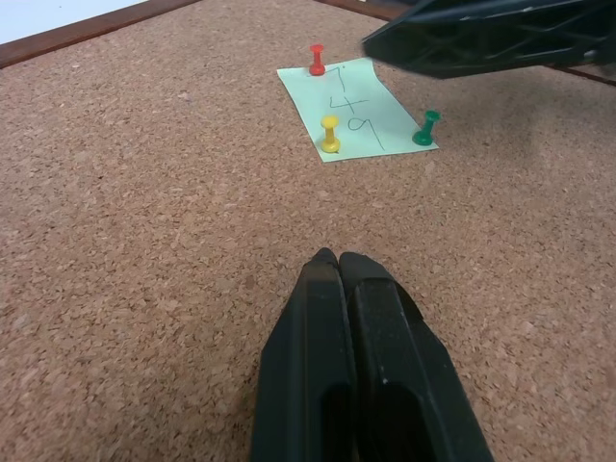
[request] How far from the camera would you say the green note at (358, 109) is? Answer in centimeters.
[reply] 17.4 centimeters.
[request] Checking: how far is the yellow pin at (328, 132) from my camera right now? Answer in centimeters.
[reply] 14.3 centimeters.
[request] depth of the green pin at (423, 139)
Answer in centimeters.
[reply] 15.7 centimeters.
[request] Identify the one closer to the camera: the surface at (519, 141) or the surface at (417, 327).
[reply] The surface at (417, 327).
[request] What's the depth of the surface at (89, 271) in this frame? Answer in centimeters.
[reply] 10.3 centimeters.
